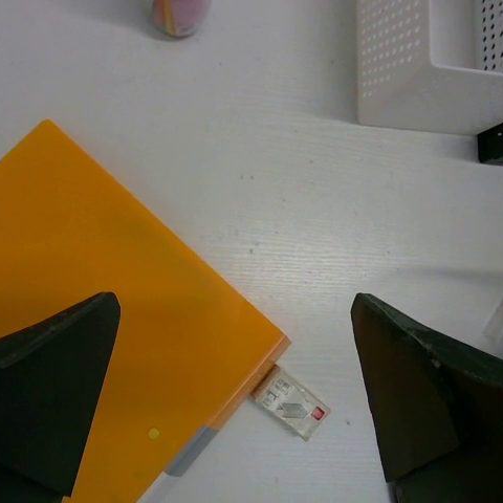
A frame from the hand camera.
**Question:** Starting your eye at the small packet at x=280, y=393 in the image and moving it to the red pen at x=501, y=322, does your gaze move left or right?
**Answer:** Right

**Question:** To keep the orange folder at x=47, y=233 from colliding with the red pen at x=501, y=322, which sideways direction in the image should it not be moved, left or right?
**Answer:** Right

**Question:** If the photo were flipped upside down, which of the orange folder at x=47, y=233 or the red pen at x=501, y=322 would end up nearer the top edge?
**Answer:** The red pen

